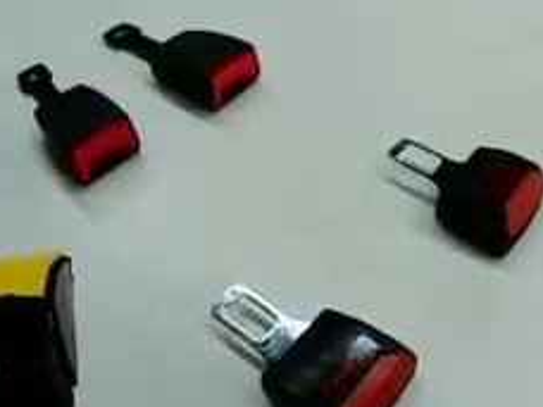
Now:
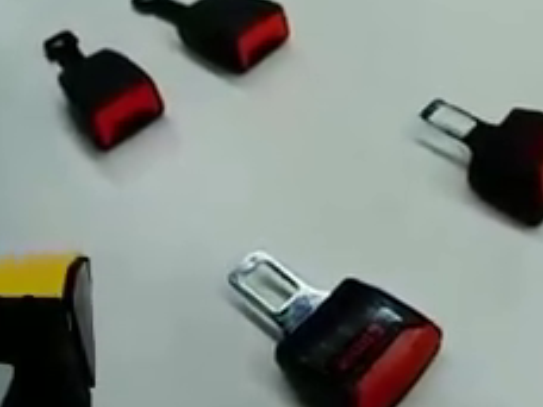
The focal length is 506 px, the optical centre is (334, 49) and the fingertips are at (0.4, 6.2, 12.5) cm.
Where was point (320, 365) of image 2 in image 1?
[304, 391]
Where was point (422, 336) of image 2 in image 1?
[399, 362]
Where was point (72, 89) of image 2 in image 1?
[48, 124]
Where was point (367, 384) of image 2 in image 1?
out of view
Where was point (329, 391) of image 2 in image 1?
out of view
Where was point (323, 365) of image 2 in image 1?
[307, 391]
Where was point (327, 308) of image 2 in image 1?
[308, 337]
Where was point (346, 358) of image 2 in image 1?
[329, 384]
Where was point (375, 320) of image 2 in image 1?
[354, 347]
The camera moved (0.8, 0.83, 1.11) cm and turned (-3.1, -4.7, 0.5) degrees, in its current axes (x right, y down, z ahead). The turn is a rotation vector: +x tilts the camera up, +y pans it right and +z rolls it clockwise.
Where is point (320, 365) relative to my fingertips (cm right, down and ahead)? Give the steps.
In image 1: (304, 391)
Lens distortion: too large to triangulate
Depth by eye ≈ 15.6 cm
Right of the camera ≈ -0.5 cm
Down from the camera ≈ 11.4 cm
Offset = (right, down, depth) - fingertips = (-0.5, 11.4, 15.6) - (0.4, 6.2, 12.5) = (-0.9, 5.2, 3.1) cm
If I closed now, would that point be between the fingertips? no
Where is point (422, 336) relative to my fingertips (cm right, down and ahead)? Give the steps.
In image 1: (399, 362)
Lens distortion: too large to triangulate
Depth by eye ≈ 16.6 cm
Right of the camera ≈ 3.3 cm
Down from the camera ≈ 10.8 cm
Offset = (right, down, depth) - fingertips = (3.3, 10.8, 16.6) - (0.4, 6.2, 12.5) = (2.9, 4.6, 4.1) cm
If I closed now, would that point be between the fingertips? no
